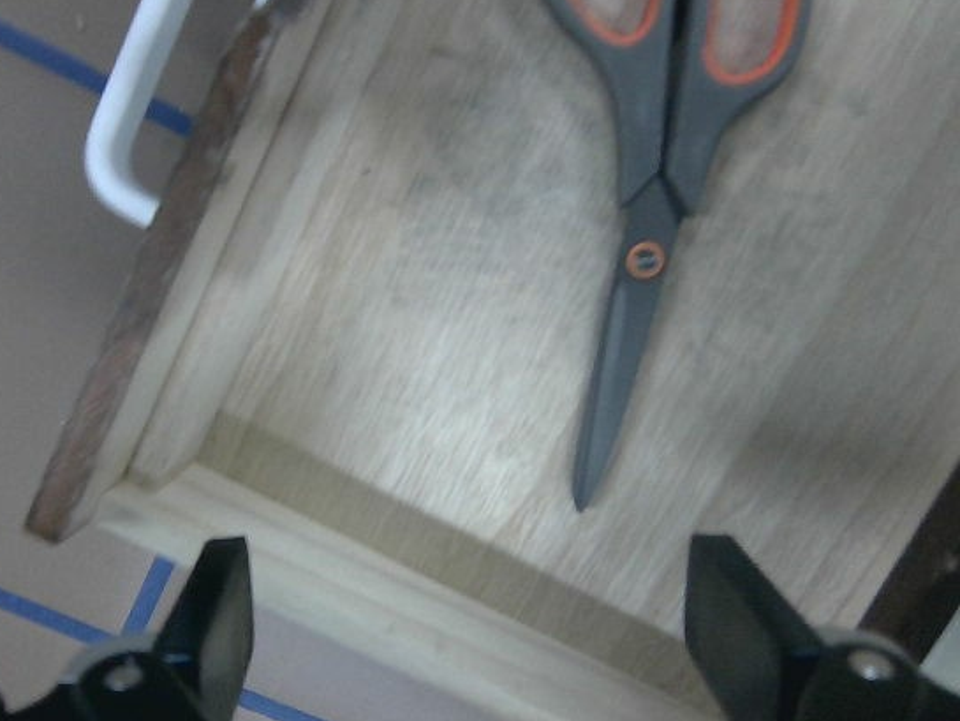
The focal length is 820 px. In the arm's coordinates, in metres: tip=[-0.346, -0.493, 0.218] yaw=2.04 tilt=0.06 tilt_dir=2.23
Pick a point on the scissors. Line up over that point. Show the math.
Scissors: at (672, 90)
Spot straight below the gripper: (434, 407)
Error right in the picture ≈ 0.071 m
Error up in the picture ≈ 0.096 m
Picture right, in the arm's axes = (cos(yaw), sin(yaw)) = (cos(2.04), sin(2.04)) = (-0.452, 0.892)
Picture up, in the arm's axes = (-sin(yaw), cos(yaw)) = (-0.892, -0.452)
Move = error right × picture right + error up × picture up = 0.071 × (-0.452, 0.892) + 0.096 × (-0.892, -0.452) = (-0.118, 0.020) m
Goal = tip + move = (-0.346, -0.493) + (-0.118, 0.020) = (-0.464, -0.473) m
Length of the move = √((-0.118)² + 0.020²) = 0.120 m
Lined up before moving (within 0.02 m)? 0.120 ≥ 0.02, so no
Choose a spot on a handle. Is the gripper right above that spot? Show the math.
Handle: at (633, 60)
Spot straight below the gripper: (434, 407)
Error right in the picture ≈ 0.059 m
Error up in the picture ≈ 0.106 m
Picture right, in the arm's axes = (cos(yaw), sin(yaw)) = (cos(2.04), sin(2.04)) = (-0.452, 0.892)
Picture up, in the arm's axes = (-sin(yaw), cos(yaw)) = (-0.892, -0.452)
Move = error right × picture right + error up × picture up = 0.059 × (-0.452, 0.892) + 0.106 × (-0.892, -0.452) = (-0.121, 0.005) m
Goal = tip + move = (-0.346, -0.493) + (-0.121, 0.005) = (-0.467, -0.488) m
Length of the move = √((-0.121)² + 0.005²) = 0.121 m
Lined up (within 0.02 m)? 0.121 ≥ 0.02, so no
